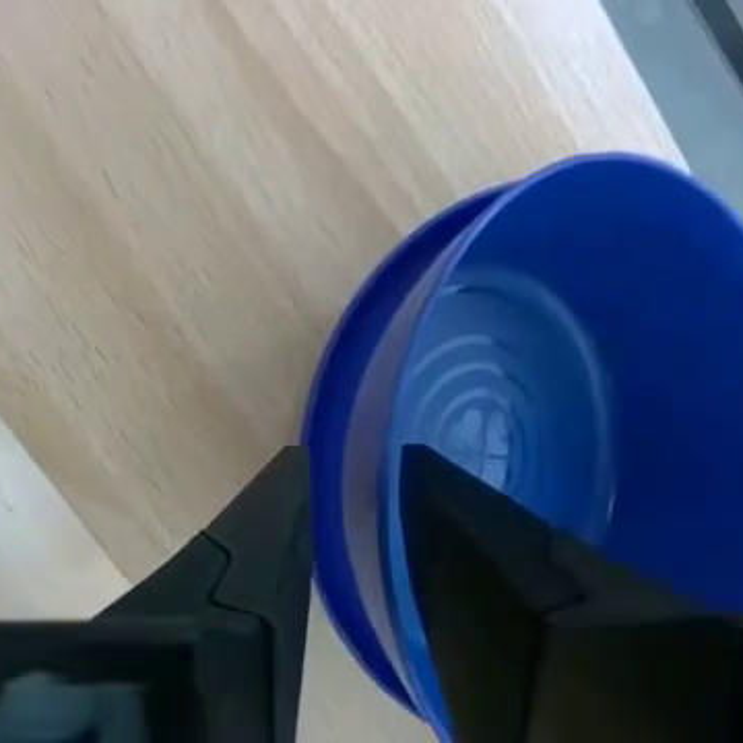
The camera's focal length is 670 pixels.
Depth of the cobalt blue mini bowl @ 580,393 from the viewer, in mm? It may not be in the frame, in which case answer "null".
roughly 172 millimetres

